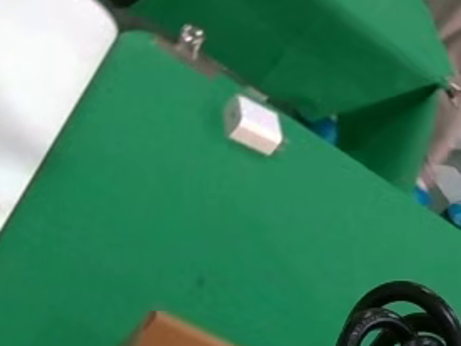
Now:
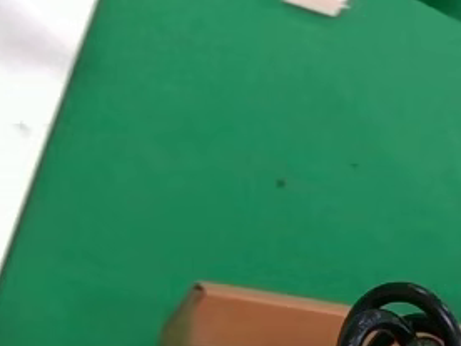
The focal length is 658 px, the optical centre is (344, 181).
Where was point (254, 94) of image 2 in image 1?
[190, 207]
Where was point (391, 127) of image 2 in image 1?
[305, 253]
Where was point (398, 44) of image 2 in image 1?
[321, 186]
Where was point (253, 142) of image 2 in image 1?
[182, 246]
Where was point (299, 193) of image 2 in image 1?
[215, 293]
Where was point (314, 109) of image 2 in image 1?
[240, 227]
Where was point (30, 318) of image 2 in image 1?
out of view
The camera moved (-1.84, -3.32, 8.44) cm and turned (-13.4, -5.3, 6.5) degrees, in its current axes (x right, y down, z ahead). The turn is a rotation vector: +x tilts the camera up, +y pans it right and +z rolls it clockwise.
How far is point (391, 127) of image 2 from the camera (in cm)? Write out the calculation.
In image 1: (305, 253)
Lens distortion: small
With the camera's turn undone = (305, 253) rotated by (13.4, 5.3, -6.5) degrees = (366, 99)
Disparity in y = 99 - 127 = -28 px
Pixels from centre = 99 - 181 = -82 px
Depth = (focal length · move down - pixels from centre · move ahead) / disparity = (658 · (-3.32) - (-82) · 8.44) / (-28) = (-2184.56 - (-692.08)) / (-28) = -1492.48 / (-28) = 53.3 cm
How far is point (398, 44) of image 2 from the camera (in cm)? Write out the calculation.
In image 1: (321, 186)
Lens distortion: small
With the camera's turn undone = (321, 186) rotated by (13.4, 5.3, -6.5) degrees = (374, 29)
Disparity in x = 374 - 398 = -24 px
Pixels from centre = 374 - 344 = 30 px
Depth = (focal length · move right - pixels from centre · move ahead) / disparity = (658 · (-1.84) - 30 · 8.44) / (-24) = (-1210.72 - 253.2) / (-24) = -1463.92 / (-24) = 61.0 cm
